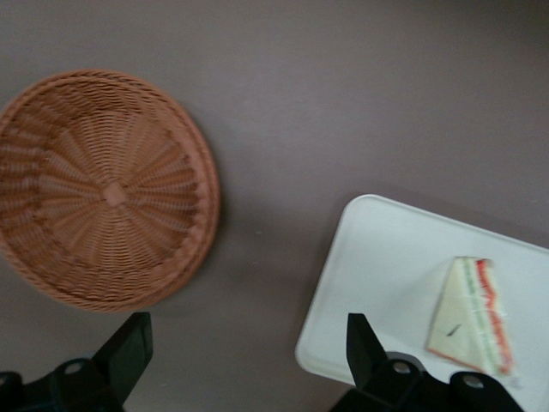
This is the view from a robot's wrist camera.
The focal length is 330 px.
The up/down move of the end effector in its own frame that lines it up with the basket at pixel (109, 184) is 0.04 metres up.
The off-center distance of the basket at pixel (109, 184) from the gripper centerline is 0.21 metres left.
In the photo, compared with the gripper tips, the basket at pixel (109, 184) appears higher.
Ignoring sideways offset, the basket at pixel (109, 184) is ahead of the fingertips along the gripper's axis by 0.29 metres.
